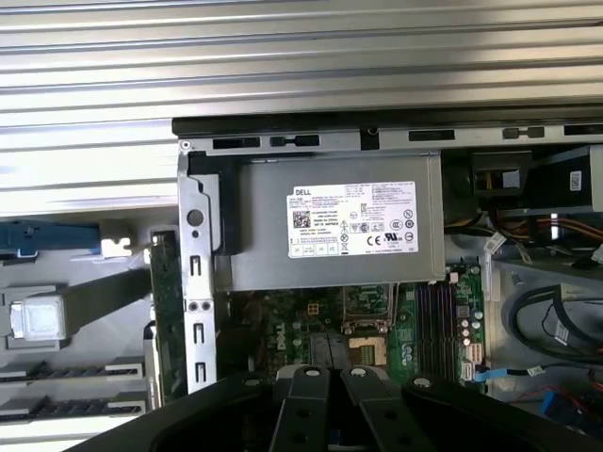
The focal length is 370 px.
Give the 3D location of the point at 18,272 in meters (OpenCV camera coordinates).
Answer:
(-0.284, 0.042, 0.368)

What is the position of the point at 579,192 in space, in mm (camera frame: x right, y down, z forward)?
(177, -24, 235)

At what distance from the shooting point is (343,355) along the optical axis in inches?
5.56

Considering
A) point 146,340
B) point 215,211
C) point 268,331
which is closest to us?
point 215,211

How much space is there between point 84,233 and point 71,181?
0.312 feet

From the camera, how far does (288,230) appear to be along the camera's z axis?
0.733ft

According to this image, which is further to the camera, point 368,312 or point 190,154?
point 368,312

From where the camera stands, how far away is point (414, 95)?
0.377m

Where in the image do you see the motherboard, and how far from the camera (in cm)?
(284, 330), 36.7 cm

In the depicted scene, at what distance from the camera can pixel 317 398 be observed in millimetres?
96

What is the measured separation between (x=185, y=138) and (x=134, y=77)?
8.68 inches

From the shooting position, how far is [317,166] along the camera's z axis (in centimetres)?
22.4

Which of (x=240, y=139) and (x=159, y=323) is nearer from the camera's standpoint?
(x=240, y=139)

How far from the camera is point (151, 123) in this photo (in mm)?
377

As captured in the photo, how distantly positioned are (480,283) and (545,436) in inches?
12.44

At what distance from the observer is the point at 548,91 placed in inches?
14.83

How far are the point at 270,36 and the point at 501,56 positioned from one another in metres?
0.237

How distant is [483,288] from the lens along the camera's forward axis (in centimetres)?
37.7
